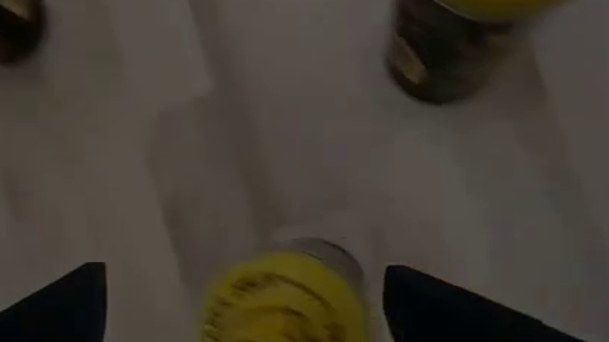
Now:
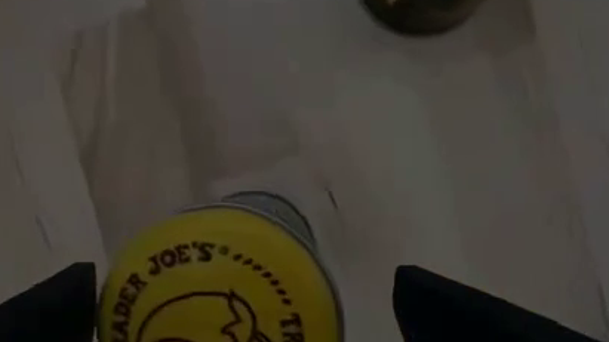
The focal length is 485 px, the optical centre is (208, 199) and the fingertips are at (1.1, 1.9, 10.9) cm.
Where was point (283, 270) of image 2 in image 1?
[326, 292]
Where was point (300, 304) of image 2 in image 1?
[339, 316]
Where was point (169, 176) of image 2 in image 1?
[235, 230]
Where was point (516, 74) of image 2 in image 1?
[532, 132]
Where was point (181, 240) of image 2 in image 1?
[255, 273]
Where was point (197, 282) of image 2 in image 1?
[267, 302]
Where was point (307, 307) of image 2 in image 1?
[345, 318]
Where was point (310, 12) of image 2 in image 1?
[349, 92]
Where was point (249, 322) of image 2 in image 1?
[305, 329]
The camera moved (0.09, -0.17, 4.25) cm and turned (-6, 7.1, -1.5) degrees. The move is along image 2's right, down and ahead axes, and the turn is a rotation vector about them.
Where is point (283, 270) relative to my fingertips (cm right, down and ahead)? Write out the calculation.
Same point in image 1: (326, 292)
Lens distortion: small
Without the rotation = (326, 292) rotated by (6, -7.1, 1.5) degrees = (261, 241)
Parallax in y = 241 − 270 = -29 px
Pixels from centre = 241 − 199 = 42 px
Depth = (focal length × move down − pixels from centre × move ahead) / parallax = (485 × (-0.17) − 42 × 4.25) / (-29) = (-82.45 − 178.5) / (-29) = -260.95 / (-29) = 9.0 cm
Right of the camera = (x − centre x) × depth / focal length = (283 − 208) × 9.0 / 485 = 1.4 cm
Down from the camera = (y − centre y) × depth / focal length = (270 − 199) × 9.0 / 485 = 1.3 cm
Offset = (right, down, depth) − fingertips = (1.4, 1.3, 9.0) − (1.1, 1.9, 10.9) = (0.3, -0.6, -1.9) cm
Between the fingers? maybe
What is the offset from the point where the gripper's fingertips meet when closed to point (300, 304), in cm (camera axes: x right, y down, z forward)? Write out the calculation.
Same point in image 1: (339, 316)
Lens distortion: small
Without the rotation = (339, 316) rotated by (6, -7.1, 1.5) degrees = (272, 264)
Parallax in y = 264 − 304 = -40 px
Pixels from centre = 264 − 199 = 65 px
Depth = (focal length × move down − pixels from centre × move ahead) / parallax = (485 × (-0.17) − 65 × 4.25) / (-40) = (-82.45 − 276.25) / (-40) = -358.7 / (-40) = 9.0 cm
Right of the camera = (x − centre x) × depth / focal length = (300 − 208) × 9.0 / 485 = 1.7 cm
Down from the camera = (y − centre y) × depth / focal length = (304 − 199) × 9.0 / 485 = 1.9 cm
Offset = (right, down, depth) − fingertips = (1.7, 1.9, 9.0) − (1.1, 1.9, 10.9) = (0.6, 0.0, -1.9) cm
Between the fingers? yes
